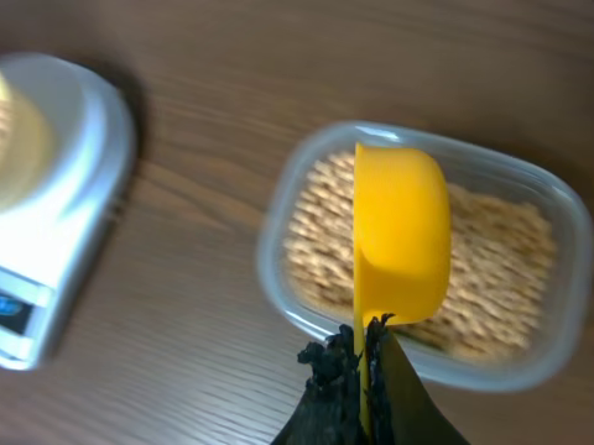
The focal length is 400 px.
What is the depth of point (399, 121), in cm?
29.9
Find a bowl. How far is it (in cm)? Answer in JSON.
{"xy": [484, 171], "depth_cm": 22.1}
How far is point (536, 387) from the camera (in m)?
0.248
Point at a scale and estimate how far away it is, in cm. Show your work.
Pixel: (27, 249)
Opposite edges: (5, 367), (75, 65)
Apparent size = sqrt((75 - 5)^2 + (367 - 65)^2) = 310 px
Actual size ≈ 22.2 cm
Depth = focal length * actual size / apparent size = 400 * 22.2 / 310 = 28.6 cm
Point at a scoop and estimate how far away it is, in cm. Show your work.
Pixel: (401, 208)
Opposite edges: (354, 249), (449, 249)
Apparent size = 449 - 354 = 95 px
Actual size ≈ 2.9 cm
Depth = focal length * actual size / apparent size = 400 * 2.9 / 95 = 12.2 cm
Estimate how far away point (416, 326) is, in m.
0.220
